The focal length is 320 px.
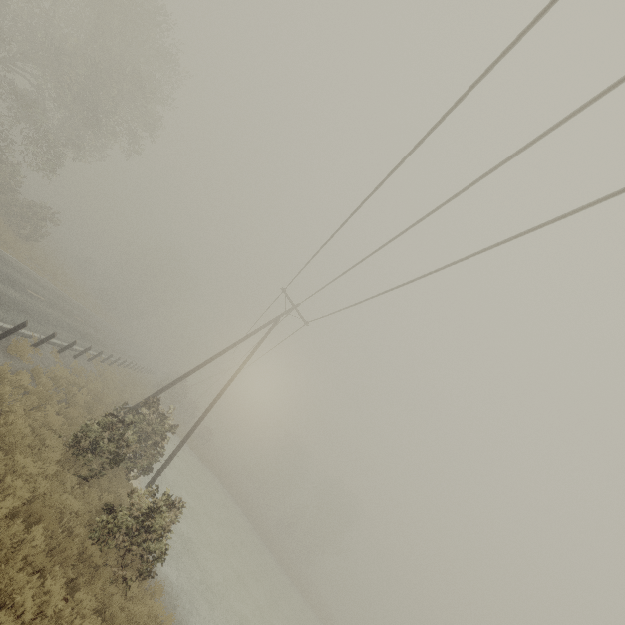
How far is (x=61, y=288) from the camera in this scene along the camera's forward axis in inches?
1143

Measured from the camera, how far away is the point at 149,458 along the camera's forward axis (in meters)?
13.5

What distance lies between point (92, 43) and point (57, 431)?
2545cm

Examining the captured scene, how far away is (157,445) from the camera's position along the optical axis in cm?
1334

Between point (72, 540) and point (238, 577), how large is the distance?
58.4 feet

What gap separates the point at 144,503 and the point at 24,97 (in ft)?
91.8

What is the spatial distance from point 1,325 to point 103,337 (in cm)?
2005

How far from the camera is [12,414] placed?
8.45 metres

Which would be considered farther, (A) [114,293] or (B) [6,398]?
(A) [114,293]

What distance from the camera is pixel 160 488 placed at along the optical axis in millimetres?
18287

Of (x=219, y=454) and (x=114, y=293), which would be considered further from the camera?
(x=219, y=454)

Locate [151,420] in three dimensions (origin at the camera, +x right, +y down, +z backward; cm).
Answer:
(-733, 487, -1442)

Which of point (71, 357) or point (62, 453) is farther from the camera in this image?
point (71, 357)

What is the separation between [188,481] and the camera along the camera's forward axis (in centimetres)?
2620

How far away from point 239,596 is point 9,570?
1793 cm

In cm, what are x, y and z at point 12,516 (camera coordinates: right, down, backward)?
(-650, 442, -689)

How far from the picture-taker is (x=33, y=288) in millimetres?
19351

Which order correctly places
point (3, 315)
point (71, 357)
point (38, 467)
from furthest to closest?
point (71, 357), point (3, 315), point (38, 467)

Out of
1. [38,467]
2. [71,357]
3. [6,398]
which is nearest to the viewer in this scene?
[38,467]
